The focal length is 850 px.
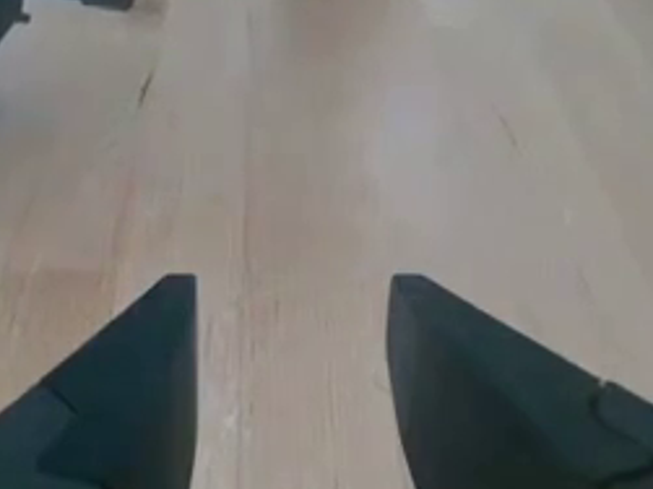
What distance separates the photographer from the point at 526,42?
16.81 inches

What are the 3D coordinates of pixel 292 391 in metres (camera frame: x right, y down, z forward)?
(-0.012, 0.046, 0.273)

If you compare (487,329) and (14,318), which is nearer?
(487,329)

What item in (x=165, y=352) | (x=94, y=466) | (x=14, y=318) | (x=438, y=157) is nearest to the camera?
(x=94, y=466)

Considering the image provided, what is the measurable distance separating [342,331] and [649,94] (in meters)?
0.194

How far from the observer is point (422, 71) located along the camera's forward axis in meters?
0.413

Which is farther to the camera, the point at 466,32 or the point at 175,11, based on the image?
the point at 175,11

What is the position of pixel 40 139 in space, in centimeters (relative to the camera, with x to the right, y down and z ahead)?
(-13.6, -5.0, 38.5)

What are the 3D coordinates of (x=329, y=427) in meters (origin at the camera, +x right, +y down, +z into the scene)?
(0.000, 0.055, 0.263)

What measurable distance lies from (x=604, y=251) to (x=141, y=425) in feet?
0.899

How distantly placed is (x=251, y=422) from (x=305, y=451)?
2.0 centimetres

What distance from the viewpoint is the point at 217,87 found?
16.18 inches

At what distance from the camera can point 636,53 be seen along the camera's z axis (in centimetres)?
41.5

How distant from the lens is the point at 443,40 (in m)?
0.434

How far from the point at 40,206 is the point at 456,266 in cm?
17.3

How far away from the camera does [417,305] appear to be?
0.103 metres

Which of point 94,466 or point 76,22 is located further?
point 76,22

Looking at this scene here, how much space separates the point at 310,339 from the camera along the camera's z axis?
0.947 feet

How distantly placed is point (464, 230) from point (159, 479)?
261mm

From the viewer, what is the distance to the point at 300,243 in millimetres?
325

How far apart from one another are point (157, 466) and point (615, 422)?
38mm

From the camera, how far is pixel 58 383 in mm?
74

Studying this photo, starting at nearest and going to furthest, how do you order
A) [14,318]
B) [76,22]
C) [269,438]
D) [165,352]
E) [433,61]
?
[165,352], [269,438], [14,318], [433,61], [76,22]
